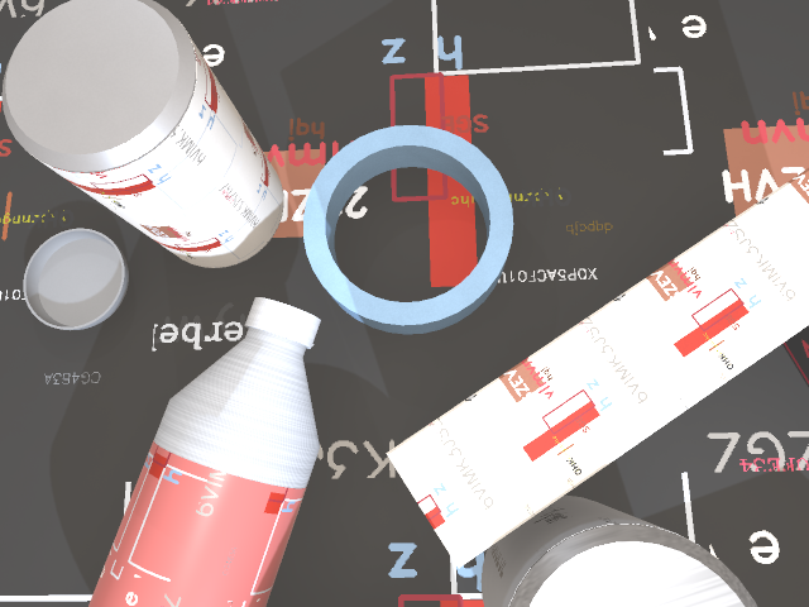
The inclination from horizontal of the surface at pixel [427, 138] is 0°.
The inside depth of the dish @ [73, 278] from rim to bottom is 0.008 m.
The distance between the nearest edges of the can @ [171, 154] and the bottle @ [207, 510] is 0.031 m.
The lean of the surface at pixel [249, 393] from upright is 58°.
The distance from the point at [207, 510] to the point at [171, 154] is 0.126 m.
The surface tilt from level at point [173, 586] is 10°.
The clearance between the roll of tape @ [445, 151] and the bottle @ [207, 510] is 0.012 m.
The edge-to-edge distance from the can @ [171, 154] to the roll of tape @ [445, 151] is 0.016 m.
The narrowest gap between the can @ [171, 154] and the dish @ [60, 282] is 0.020 m.
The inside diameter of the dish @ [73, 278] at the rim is 0.049 m.
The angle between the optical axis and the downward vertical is 13°.
